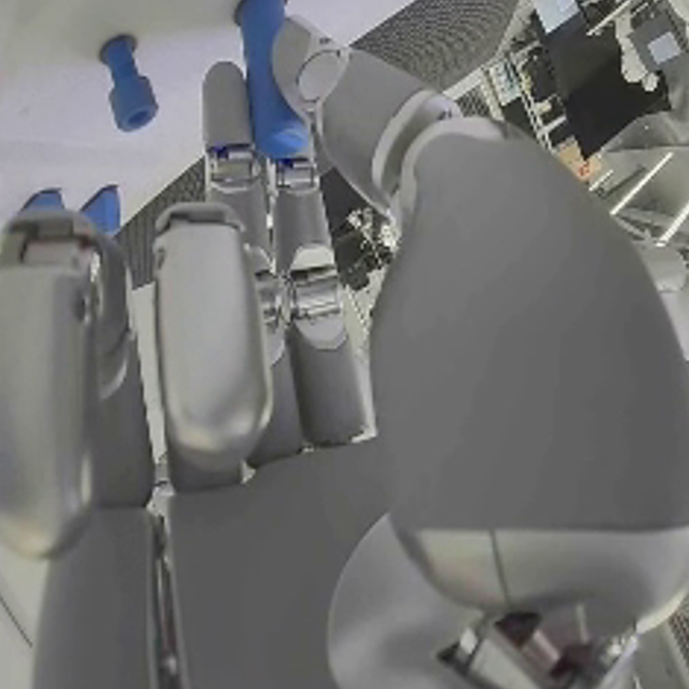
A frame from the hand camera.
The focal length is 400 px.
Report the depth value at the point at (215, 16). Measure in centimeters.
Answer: Around 10.5cm.
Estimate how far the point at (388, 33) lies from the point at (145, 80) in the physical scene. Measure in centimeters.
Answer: The distance is about 17.9cm.
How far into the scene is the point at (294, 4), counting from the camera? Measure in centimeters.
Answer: Depth: 12.3cm.
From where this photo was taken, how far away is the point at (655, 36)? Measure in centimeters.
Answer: The camera is 156.0cm from the point at (655, 36).
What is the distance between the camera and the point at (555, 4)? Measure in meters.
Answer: 1.710m from the camera.
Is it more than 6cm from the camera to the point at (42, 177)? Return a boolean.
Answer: True
